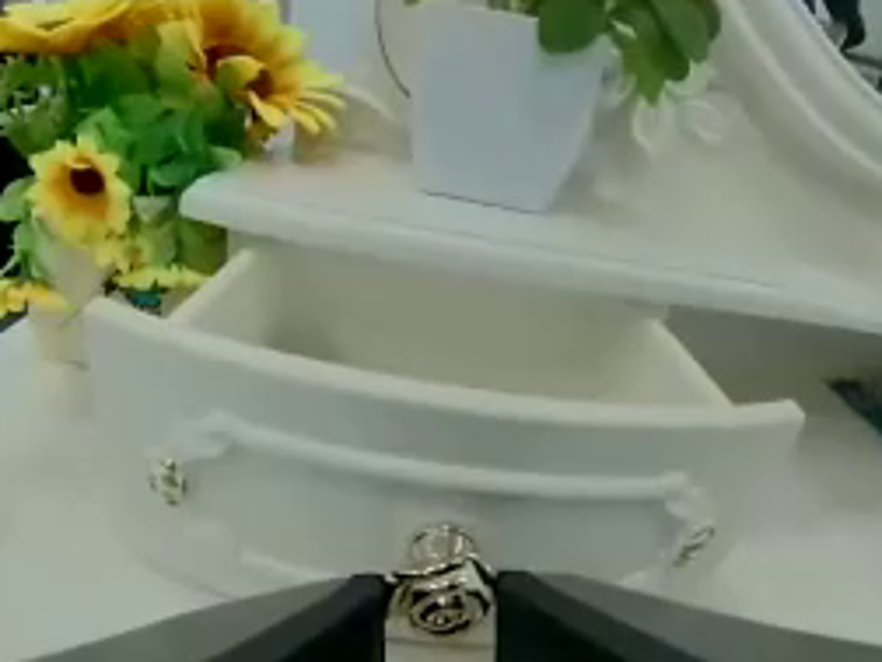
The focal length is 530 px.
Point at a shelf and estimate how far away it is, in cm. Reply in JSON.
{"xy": [719, 264], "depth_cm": 19.0}
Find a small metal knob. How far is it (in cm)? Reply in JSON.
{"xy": [442, 590], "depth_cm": 10.7}
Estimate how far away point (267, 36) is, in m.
0.217
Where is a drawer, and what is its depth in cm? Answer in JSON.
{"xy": [369, 464], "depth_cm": 10.6}
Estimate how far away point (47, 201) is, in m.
0.138
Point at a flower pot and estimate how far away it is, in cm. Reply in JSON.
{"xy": [505, 106], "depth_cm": 17.8}
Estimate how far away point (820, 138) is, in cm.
25.7
